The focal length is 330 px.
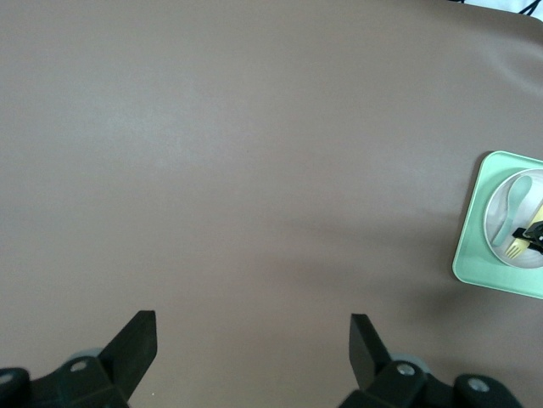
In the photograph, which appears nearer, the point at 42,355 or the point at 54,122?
the point at 54,122

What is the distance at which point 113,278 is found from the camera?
2.036 feet

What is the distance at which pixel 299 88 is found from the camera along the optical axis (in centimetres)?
60.7

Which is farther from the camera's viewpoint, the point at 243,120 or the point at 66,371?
the point at 243,120

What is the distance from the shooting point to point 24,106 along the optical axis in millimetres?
581

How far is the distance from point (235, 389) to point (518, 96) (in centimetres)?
80.3

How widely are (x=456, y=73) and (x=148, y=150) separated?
0.598m

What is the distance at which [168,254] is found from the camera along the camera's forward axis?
0.622 meters

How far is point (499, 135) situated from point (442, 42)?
212 mm

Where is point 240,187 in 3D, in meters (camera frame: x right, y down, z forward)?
(-0.063, -0.038, 0.618)

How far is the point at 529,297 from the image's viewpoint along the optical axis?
0.676m

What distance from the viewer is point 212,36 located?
58.9cm

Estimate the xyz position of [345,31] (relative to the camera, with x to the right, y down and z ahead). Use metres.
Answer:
(0.132, -0.325, 0.602)

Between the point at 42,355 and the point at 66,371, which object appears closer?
the point at 66,371

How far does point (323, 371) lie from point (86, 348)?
47.0cm

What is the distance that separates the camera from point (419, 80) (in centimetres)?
61.9

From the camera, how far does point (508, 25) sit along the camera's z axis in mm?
619

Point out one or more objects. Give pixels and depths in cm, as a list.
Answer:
- tray [470,256]: 65.5 cm
